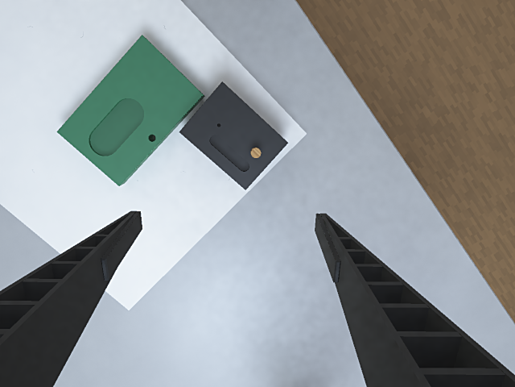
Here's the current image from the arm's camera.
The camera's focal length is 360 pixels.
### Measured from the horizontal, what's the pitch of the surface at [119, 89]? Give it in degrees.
~0°

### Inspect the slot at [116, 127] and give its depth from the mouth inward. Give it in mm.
~4 millimetres

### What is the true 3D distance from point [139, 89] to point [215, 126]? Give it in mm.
~98 millimetres

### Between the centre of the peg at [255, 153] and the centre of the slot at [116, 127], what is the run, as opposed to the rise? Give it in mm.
~164 millimetres

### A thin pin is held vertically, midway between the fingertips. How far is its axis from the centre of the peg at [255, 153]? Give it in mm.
~27 millimetres

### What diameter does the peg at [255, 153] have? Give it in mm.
~11 millimetres

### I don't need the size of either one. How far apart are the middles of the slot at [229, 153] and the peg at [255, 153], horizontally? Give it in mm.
~29 millimetres

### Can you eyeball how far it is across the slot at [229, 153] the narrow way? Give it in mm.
~12 millimetres

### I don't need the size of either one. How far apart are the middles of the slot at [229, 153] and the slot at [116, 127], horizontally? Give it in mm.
~135 millimetres

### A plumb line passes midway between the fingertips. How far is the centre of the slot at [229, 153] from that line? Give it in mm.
~12 millimetres

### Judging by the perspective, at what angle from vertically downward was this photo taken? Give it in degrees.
~12°

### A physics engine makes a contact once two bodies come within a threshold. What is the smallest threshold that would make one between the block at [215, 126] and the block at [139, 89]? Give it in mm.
~8 millimetres

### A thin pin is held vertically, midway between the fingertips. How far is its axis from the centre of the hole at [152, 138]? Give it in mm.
~100 millimetres

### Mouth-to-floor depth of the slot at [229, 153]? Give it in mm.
~5 millimetres

